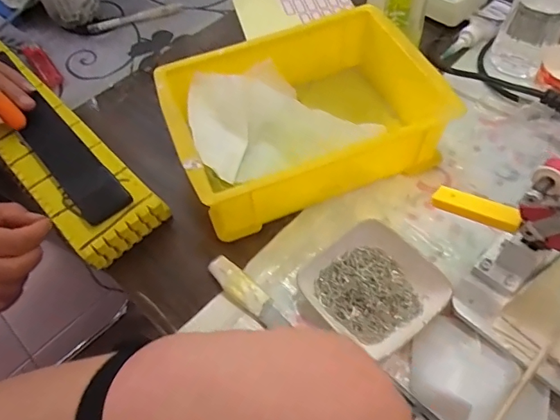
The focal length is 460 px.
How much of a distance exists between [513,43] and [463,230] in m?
0.23

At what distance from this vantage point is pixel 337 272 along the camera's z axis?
1.266ft

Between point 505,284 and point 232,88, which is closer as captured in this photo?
point 505,284

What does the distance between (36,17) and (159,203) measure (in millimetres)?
396

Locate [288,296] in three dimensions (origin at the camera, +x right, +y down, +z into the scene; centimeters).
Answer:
(0.7, 7.2, 38.1)

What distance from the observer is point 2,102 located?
0.45m

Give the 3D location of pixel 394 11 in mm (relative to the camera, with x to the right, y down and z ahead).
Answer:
(118, -204, 476)

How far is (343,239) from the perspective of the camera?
400 mm

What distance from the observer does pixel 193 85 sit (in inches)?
17.89

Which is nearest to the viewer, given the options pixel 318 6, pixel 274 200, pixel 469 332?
pixel 469 332

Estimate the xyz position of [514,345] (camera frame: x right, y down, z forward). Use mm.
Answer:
(169, 98, 333)

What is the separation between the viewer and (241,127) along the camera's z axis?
1.520 feet

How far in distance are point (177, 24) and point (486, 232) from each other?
1.515ft

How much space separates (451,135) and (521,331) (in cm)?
21.8

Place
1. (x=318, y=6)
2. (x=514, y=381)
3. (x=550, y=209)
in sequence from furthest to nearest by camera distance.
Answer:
(x=318, y=6) → (x=514, y=381) → (x=550, y=209)

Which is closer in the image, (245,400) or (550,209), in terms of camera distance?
(245,400)

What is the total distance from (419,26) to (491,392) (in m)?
0.37

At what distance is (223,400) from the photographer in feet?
0.62

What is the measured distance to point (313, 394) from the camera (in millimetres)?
199

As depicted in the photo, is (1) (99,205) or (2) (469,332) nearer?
(2) (469,332)

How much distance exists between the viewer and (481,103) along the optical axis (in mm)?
496

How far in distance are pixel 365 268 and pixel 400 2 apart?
27.5cm

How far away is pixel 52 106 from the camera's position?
474 mm
